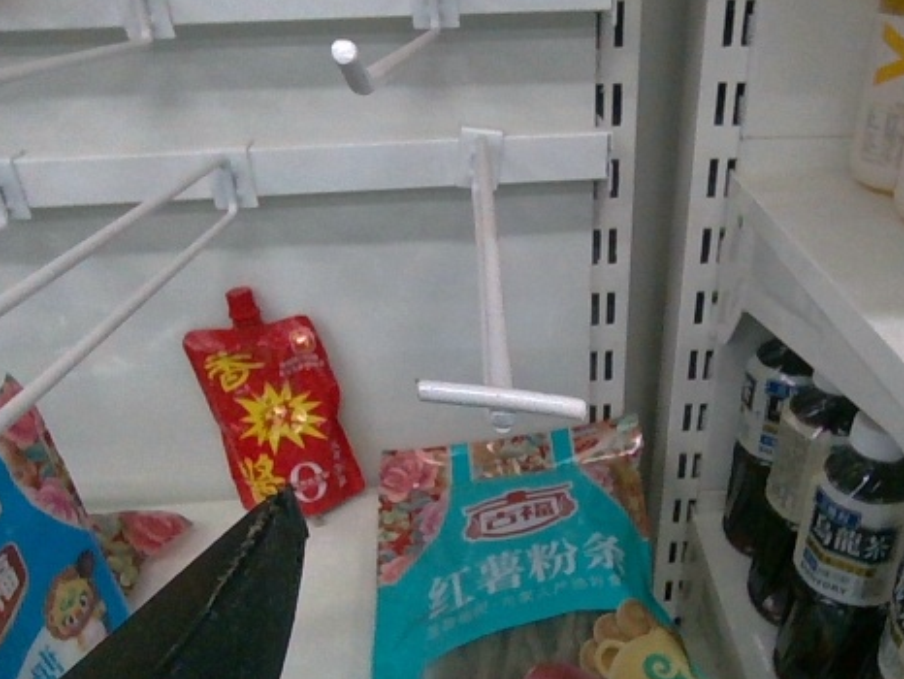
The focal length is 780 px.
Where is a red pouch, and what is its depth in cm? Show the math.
Location: (270, 402)
Edges: (218, 424), (336, 380)
Span in the image = sqrt((336 - 218)^2 + (424 - 380)^2) = 126 px
Actual span ≈ 8.9 cm
Distance = focal length * actual span / span in the image = 780 * 8.9 / 126 = 55.1 cm
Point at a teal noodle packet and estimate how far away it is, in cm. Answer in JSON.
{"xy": [532, 643], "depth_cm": 42.6}
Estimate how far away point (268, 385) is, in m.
0.55
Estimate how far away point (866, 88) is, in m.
0.47
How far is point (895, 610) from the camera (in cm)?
39.5
